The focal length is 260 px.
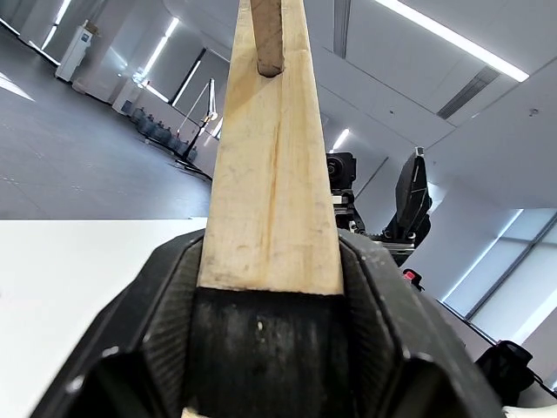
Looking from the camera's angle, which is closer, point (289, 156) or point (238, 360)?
point (238, 360)

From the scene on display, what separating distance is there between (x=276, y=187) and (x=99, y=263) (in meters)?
0.531

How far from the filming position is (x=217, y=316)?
0.225ft

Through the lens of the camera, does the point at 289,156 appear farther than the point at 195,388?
Yes

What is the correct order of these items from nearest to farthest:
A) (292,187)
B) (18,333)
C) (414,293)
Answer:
(414,293)
(292,187)
(18,333)

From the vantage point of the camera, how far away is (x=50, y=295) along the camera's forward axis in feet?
1.215

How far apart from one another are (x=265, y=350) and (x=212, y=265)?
1.03 inches

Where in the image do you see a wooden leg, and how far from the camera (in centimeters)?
[269, 173], 8.9 centimeters

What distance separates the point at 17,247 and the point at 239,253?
513mm

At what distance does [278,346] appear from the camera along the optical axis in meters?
0.067

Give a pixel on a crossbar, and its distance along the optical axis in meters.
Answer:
[265, 36], 0.102 meters

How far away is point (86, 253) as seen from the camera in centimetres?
49.2

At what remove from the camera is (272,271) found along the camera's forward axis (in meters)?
0.072

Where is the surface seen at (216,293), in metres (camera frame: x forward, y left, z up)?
(0.070, 0.017, -0.019)

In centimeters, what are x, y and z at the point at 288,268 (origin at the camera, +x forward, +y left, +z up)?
(7.3, -0.3, -1.3)

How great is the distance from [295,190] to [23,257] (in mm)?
505

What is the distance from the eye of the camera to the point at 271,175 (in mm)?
89

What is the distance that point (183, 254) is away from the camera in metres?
0.070

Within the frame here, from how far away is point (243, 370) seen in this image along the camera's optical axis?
0.066 metres
